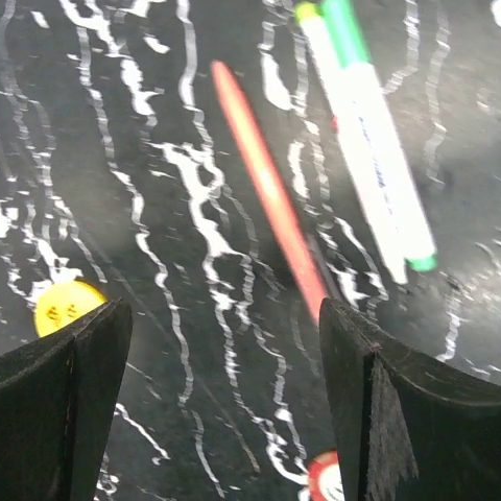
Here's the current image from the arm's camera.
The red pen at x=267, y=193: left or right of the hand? Pretty sure it's right.
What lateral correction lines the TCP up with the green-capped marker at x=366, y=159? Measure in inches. That's 2.4 in to the right.
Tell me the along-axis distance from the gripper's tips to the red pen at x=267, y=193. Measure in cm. I'd say 7.6 cm.
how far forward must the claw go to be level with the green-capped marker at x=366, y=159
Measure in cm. 7.6 cm.
